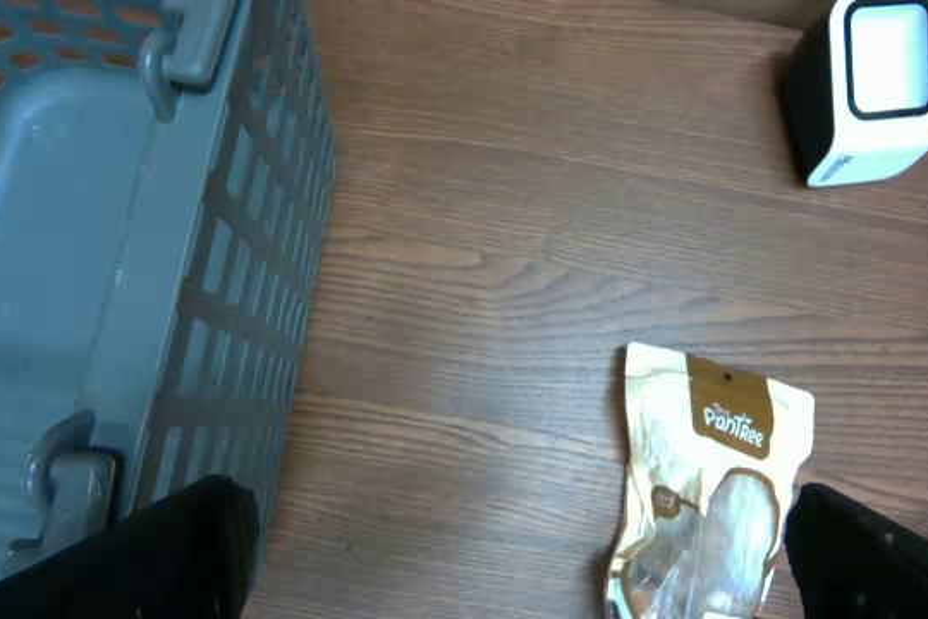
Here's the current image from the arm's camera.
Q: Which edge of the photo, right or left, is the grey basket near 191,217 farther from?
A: right
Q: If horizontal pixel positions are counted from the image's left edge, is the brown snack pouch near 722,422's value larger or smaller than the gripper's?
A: larger
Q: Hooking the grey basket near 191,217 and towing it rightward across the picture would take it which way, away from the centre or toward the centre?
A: toward the centre
